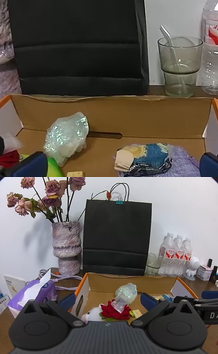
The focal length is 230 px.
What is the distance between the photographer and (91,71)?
419mm

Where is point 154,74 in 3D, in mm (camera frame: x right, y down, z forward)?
(99, -31, 502)

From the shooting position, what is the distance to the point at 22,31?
422mm

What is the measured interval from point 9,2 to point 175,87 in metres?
0.367

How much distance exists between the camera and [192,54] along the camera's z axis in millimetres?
400

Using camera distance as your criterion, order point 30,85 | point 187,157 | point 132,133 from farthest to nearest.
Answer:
point 30,85
point 132,133
point 187,157

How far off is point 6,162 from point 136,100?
0.188 metres

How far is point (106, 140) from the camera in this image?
0.353m

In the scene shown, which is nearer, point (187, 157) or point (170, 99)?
point (187, 157)

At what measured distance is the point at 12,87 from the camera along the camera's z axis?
51.7 cm

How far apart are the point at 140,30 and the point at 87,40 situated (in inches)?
3.69

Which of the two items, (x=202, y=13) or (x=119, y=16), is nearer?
(x=119, y=16)

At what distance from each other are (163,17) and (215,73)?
0.154 meters

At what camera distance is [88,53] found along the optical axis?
40.6 centimetres

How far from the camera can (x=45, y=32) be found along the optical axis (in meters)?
0.413

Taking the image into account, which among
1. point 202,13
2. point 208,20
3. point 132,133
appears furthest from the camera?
point 202,13

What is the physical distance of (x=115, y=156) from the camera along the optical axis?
314 millimetres

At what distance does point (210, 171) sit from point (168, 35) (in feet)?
1.283

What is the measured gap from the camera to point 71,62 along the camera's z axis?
1.390 ft

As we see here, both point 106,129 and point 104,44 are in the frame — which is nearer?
point 106,129

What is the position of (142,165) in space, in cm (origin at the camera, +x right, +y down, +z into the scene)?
(3.7, 8.4, 24.4)

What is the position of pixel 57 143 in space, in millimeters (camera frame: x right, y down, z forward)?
(-68, 72, 294)

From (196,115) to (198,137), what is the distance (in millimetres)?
41
